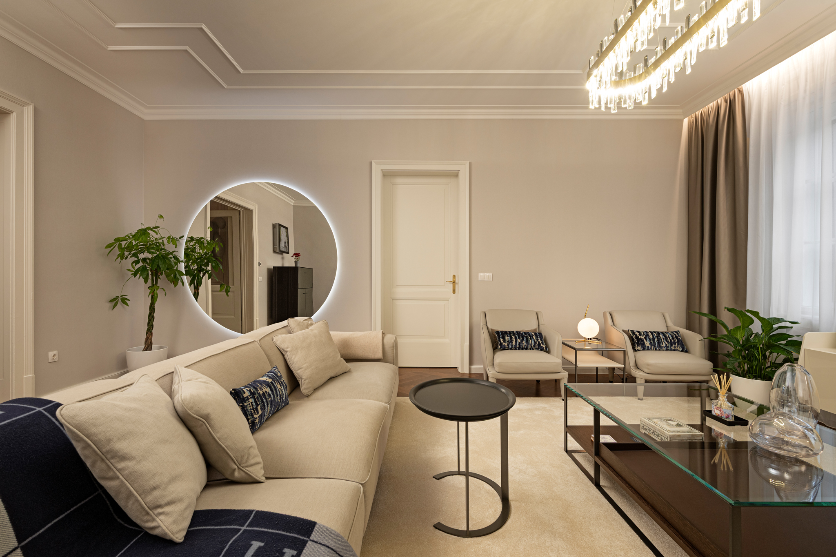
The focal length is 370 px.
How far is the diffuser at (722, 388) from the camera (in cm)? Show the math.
Edge pixels: (726, 373), (726, 419)
Physical size ≈ 21.6 cm
Size in pixels = 419 - 373 = 46 px
Depth = focal length · physical size / size in pixels = 370 · 21.6 / 46 = 173.7 cm
